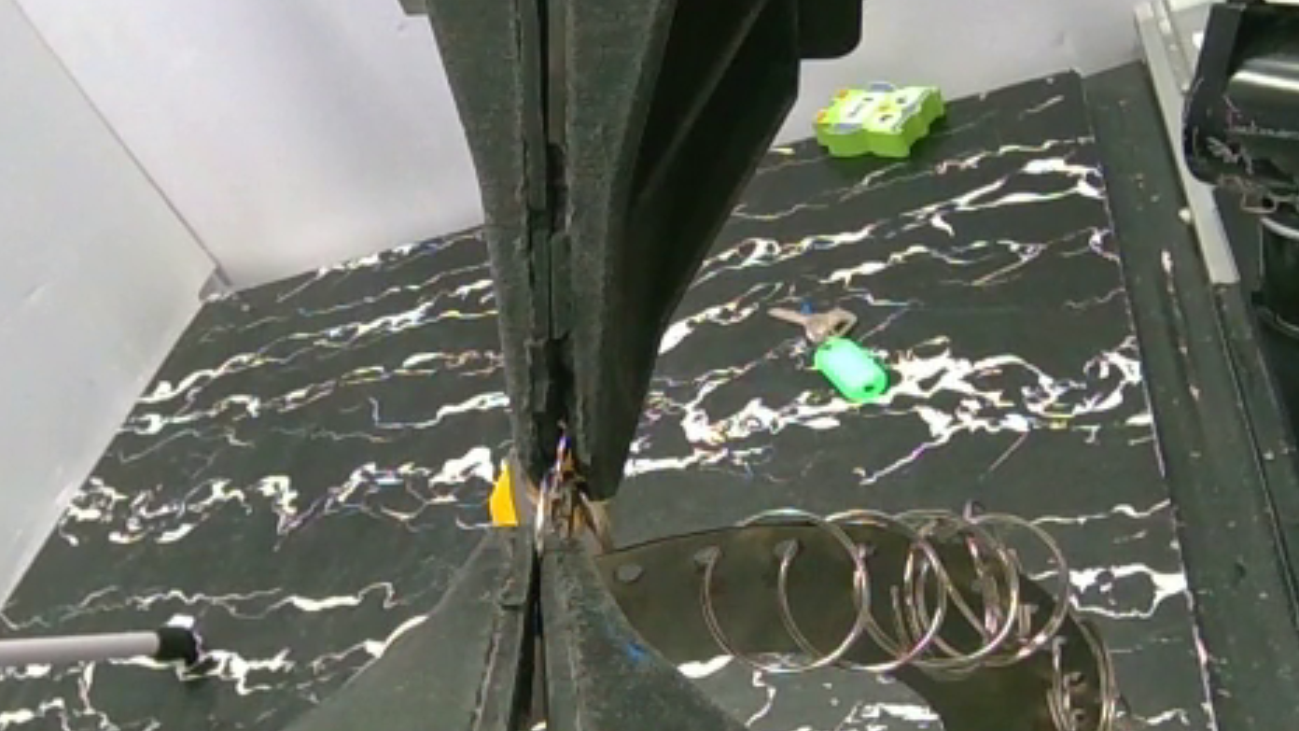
1. Can you estimate how wide the green toy @ column 880, row 119 actually is?
7.2 cm
2. depth from camera for the green toy @ column 880, row 119
Its depth is about 67.1 cm.
